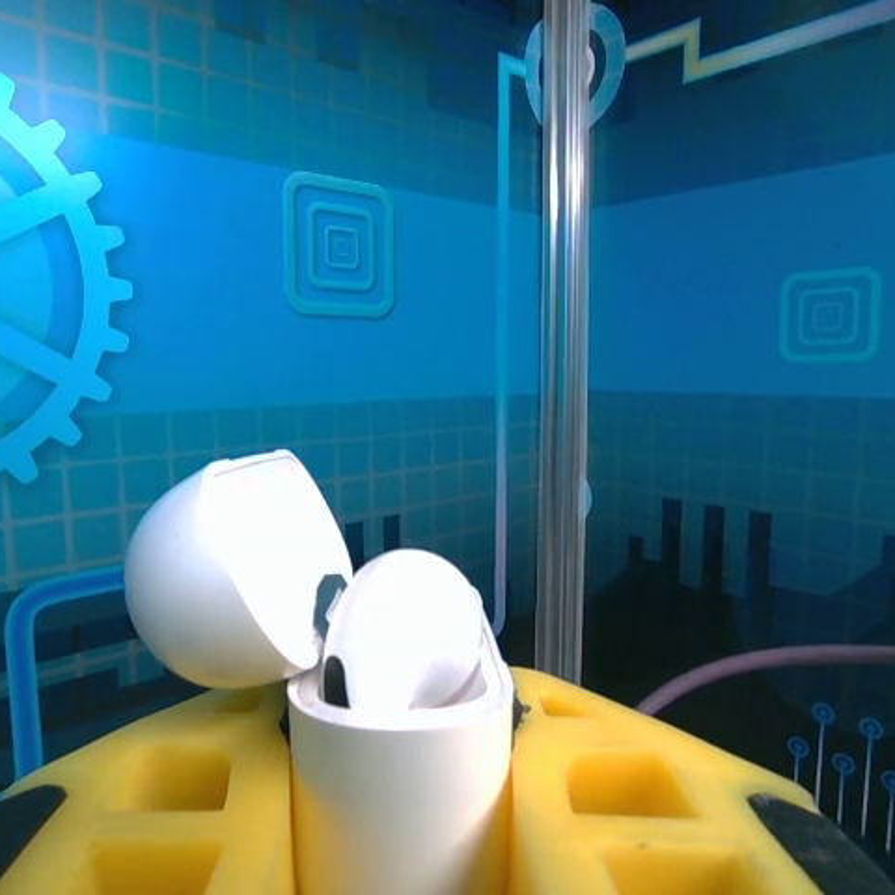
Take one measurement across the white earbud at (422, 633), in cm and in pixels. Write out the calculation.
Real size ≈ 1.5 cm
Edges: (329, 628), (484, 637)
Size in the image = sqrt((484 - 329)^2 + (637 - 628)^2) = 155 px
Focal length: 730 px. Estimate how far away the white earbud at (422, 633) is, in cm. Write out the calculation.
Distance = focal length * real size / size in the image = 730 * 1.5 / 155 = 7.1 cm
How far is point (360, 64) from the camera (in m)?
0.616
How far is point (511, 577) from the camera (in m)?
0.789
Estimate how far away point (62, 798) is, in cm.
6.0
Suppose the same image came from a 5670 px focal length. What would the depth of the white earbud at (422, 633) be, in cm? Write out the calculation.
Distance = focal length * real size / size in the image = 5670 * 1.5 / 155 = 54.9 cm
